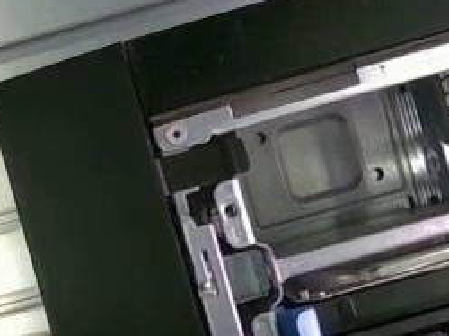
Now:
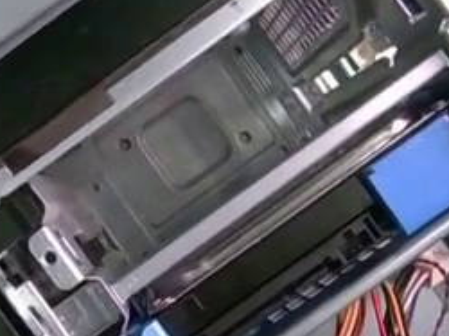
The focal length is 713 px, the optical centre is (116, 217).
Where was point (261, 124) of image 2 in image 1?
[396, 167]
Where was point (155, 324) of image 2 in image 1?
[311, 311]
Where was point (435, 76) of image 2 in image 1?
out of view
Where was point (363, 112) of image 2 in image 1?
out of view
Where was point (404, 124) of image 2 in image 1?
out of view
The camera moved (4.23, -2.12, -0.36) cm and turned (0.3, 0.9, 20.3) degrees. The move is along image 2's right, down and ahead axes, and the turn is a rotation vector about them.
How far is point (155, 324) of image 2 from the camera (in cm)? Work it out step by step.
Same point in image 1: (311, 311)
Lens distortion: small
Corrected for the turn = (311, 311) rotated by (-0.3, -0.9, -20.3) degrees = (320, 243)
Parallax in x = 320 - 155 = 165 px
Pixels from centre = 320 - 116 = 204 px
Depth = (focal length * move right - pixels from centre * move ahead) / parallax = (713 * 4.23 - 204 * (-0.36)) / 165 = (3015.99 - (-73.44)) / 165 = 3089.43 / 165 = 18.7 cm
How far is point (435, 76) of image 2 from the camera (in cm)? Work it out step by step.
Same point in image 1: out of view, so can't triangulate
Depth by eye ~ 19.0 cm
